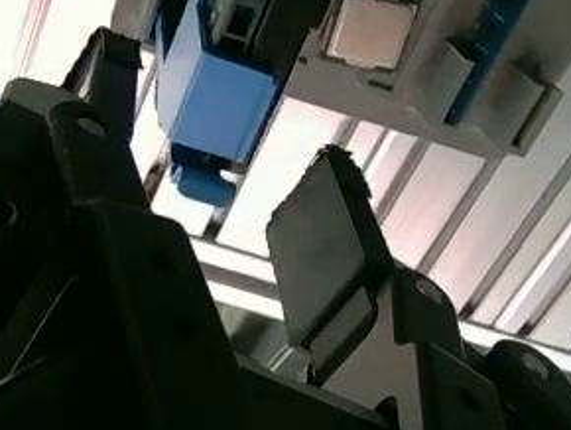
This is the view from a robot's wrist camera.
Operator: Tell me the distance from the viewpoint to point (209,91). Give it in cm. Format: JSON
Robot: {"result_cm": 20.0}
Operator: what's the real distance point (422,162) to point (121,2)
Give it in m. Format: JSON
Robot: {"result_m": 0.174}
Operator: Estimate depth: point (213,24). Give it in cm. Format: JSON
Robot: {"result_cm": 20.3}
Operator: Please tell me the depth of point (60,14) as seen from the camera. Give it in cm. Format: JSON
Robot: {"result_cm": 34.1}
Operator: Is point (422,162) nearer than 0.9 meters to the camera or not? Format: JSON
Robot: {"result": true}
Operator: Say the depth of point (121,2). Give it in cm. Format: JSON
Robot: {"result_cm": 33.6}
